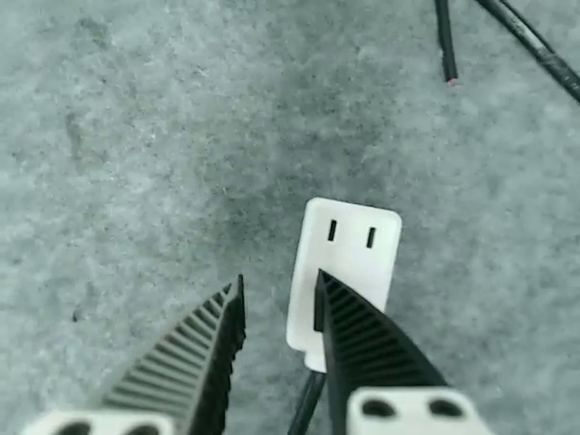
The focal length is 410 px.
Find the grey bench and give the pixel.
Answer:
(136, 135)

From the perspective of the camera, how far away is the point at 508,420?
0.549 feet

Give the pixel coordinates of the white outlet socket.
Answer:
(351, 246)

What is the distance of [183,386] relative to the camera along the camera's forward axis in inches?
3.28
